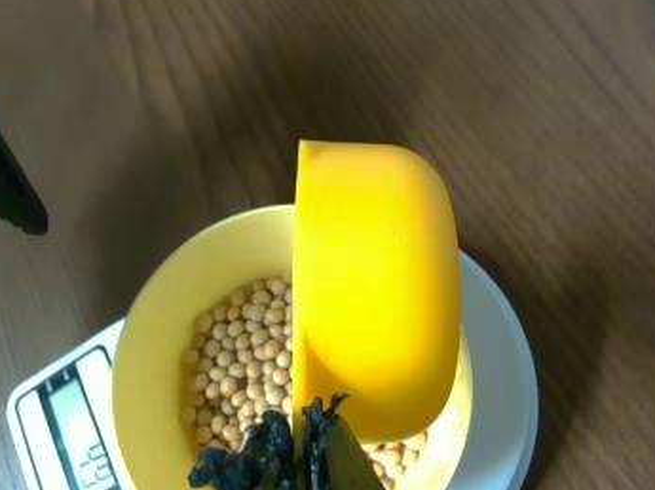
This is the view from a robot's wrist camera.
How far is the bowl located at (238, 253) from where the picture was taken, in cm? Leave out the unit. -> 22.8
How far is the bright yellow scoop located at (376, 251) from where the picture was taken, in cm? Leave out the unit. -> 11.5
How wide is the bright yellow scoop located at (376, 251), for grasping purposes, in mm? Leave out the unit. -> 32
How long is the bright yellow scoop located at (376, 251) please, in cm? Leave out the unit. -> 6.0
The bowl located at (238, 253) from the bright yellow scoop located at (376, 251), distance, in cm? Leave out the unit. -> 11.7
